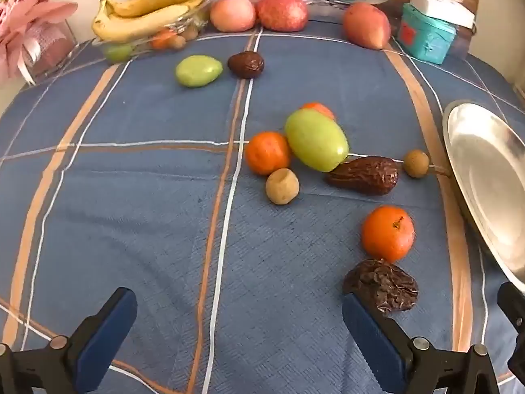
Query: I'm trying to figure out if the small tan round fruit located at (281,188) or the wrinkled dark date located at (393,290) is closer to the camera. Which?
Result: The nearer one is the wrinkled dark date.
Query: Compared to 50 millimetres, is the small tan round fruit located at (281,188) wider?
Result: No
